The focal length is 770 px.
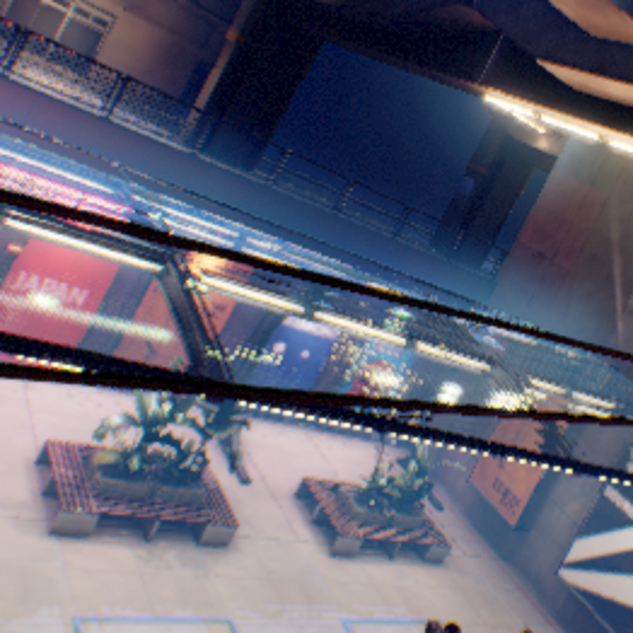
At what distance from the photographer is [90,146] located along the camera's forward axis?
2156 cm

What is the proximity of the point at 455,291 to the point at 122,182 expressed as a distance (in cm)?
1585

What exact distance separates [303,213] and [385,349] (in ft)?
20.4

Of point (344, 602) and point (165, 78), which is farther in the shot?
point (165, 78)

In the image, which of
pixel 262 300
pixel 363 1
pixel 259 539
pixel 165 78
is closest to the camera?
pixel 262 300

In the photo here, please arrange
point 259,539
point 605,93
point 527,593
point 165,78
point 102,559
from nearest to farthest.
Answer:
1. point 605,93
2. point 102,559
3. point 259,539
4. point 527,593
5. point 165,78

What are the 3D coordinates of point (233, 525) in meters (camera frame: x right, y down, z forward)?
(-1.65, 4.65, 19.55)

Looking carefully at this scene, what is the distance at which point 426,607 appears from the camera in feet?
68.0

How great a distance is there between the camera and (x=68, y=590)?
16472mm

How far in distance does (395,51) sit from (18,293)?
12178mm

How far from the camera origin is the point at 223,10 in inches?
1619

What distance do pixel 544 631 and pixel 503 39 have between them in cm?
1621

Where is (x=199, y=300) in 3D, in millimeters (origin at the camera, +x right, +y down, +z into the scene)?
(-1490, -292, 11349)

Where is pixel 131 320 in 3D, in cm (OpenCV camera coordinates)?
(-496, -9, 2403)

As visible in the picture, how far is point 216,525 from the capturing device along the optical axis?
762 inches

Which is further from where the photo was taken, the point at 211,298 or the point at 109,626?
the point at 211,298

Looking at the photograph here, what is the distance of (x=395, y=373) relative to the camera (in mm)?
28706

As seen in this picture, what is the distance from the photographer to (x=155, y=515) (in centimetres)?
1860

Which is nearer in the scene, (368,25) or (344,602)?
(344,602)

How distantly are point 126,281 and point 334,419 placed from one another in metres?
14.3

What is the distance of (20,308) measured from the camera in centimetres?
2267

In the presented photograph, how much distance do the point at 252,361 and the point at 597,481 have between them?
1108 centimetres

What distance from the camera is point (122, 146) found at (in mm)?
21834
